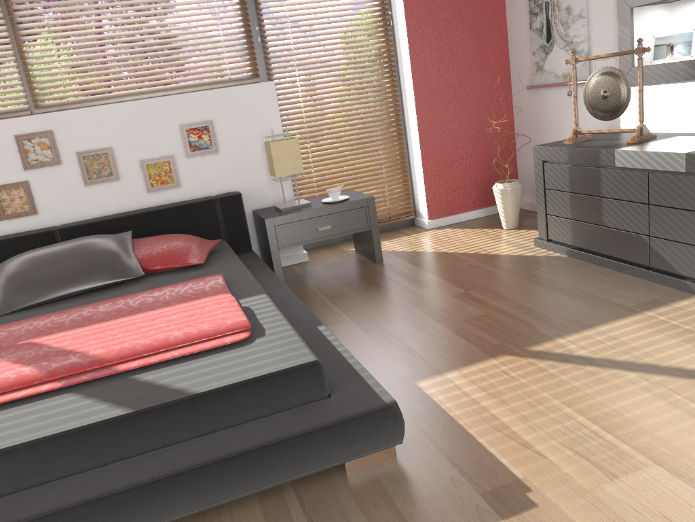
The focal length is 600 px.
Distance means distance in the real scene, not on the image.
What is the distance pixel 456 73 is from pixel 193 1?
1.86 m

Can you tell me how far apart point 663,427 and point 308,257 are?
111 inches

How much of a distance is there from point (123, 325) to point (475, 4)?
3376 mm

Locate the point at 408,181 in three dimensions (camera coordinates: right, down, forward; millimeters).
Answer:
(467, -606, 4573)

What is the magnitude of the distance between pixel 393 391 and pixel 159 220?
80.2 inches

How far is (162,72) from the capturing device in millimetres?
3845

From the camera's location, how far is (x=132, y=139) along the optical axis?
3.62m

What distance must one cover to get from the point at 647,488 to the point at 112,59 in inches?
143

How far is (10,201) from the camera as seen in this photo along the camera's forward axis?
3.48 meters

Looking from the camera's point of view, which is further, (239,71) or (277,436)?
(239,71)

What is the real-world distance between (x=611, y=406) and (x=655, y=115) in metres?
2.09

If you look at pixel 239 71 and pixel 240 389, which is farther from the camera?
pixel 239 71

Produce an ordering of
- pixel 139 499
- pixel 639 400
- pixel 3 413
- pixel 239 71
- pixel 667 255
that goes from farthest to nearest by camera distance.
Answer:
pixel 239 71 → pixel 667 255 → pixel 639 400 → pixel 3 413 → pixel 139 499

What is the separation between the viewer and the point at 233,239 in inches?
148

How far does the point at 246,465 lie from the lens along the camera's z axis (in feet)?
5.28

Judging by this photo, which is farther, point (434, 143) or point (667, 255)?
point (434, 143)

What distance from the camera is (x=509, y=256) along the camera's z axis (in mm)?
3542

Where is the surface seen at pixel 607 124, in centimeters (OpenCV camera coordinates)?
(158, -83, 367)

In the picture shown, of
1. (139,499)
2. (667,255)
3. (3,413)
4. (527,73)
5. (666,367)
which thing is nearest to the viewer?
(139,499)

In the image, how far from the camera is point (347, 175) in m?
4.40

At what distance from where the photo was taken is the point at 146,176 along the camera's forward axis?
3681mm

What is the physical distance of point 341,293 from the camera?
3352 mm

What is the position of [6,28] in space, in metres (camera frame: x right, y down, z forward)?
(-2.00, -1.36, 3.53)
